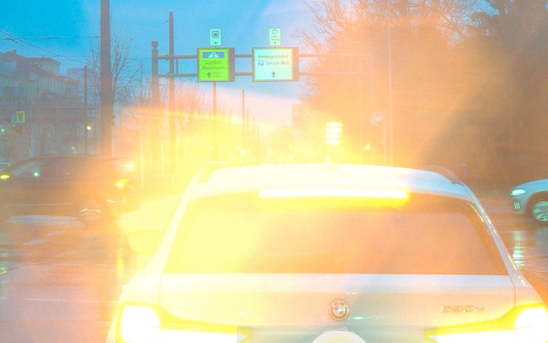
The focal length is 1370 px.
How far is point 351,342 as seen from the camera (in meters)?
4.85

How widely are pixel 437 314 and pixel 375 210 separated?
429 millimetres

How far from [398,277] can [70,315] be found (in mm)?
1180

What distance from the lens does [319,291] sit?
4.89 metres

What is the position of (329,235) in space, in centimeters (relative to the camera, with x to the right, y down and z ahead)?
(20, 23, 494)

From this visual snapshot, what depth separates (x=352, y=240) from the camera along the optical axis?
4896 millimetres

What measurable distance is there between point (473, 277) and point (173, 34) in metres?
64.8

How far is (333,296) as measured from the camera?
486cm

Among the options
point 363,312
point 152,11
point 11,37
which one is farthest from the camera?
point 152,11

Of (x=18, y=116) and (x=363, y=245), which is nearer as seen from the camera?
(x=363, y=245)

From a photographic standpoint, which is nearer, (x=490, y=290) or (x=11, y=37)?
(x=490, y=290)

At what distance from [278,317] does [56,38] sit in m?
44.9

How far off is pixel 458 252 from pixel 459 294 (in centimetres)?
17

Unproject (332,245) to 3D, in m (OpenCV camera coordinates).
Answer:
(0.21, 0.26, 4.90)

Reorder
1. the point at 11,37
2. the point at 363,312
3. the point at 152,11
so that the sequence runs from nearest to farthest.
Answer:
the point at 363,312 < the point at 11,37 < the point at 152,11

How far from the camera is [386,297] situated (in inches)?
193

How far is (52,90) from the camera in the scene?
1930 inches

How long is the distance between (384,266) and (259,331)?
1.64 feet

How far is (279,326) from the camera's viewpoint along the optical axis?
4.86 metres

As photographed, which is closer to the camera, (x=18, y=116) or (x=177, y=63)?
(x=18, y=116)

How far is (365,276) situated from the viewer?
4.89 metres

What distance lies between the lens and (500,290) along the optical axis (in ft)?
16.1

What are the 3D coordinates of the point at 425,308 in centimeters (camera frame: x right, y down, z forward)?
(54, 48, 485)
